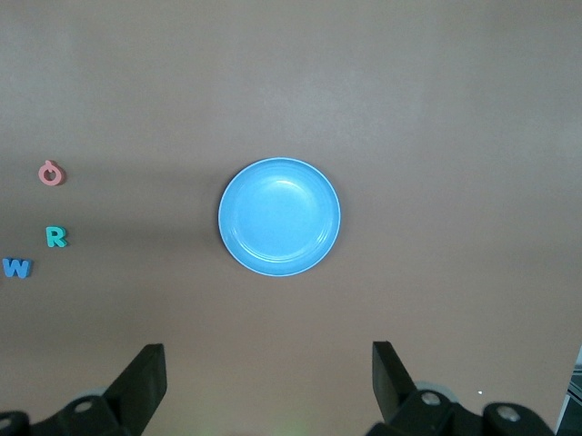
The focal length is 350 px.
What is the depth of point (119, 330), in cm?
61.5
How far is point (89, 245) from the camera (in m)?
0.577
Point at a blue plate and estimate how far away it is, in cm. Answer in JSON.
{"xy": [280, 217], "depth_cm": 58.9}
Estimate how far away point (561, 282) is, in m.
0.666
